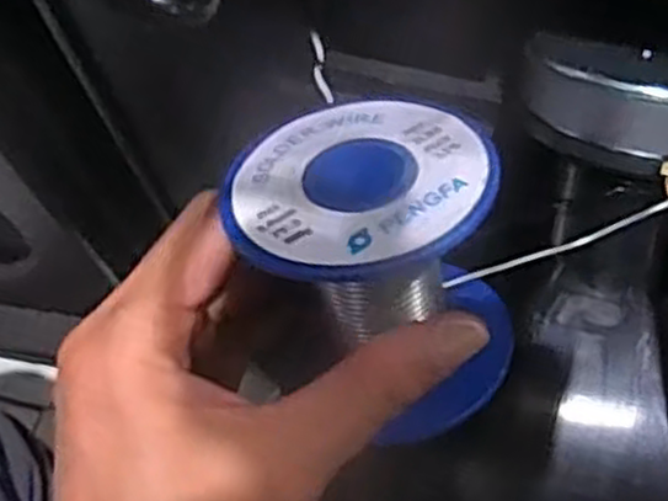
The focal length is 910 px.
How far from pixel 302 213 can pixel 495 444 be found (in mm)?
139

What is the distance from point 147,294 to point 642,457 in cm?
18.0

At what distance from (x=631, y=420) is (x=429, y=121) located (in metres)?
0.146

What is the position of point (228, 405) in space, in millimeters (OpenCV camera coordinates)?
(-24, 37, 224)

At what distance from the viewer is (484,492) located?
30.1 cm

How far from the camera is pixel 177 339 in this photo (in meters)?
0.222

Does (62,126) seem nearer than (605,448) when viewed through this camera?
No

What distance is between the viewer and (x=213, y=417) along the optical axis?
0.728ft

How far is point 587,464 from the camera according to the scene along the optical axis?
0.305 meters

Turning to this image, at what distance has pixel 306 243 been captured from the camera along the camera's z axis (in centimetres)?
20.1

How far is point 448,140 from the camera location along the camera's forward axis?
0.218 m

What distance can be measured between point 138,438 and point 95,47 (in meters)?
0.196

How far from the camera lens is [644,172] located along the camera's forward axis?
0.876 feet

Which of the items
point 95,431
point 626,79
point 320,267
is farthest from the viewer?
point 626,79

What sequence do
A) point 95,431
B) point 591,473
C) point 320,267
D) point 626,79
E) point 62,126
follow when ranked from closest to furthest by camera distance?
point 320,267, point 95,431, point 626,79, point 591,473, point 62,126

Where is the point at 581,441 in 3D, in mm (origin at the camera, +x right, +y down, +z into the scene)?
(86, 66, 308)

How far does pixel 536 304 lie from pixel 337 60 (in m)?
0.117

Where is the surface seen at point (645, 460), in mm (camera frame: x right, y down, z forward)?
(107, 72, 302)

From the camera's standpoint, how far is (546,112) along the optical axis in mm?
280

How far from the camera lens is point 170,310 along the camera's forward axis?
0.222m

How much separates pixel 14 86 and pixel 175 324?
0.768ft

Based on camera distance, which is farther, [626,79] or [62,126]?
[62,126]
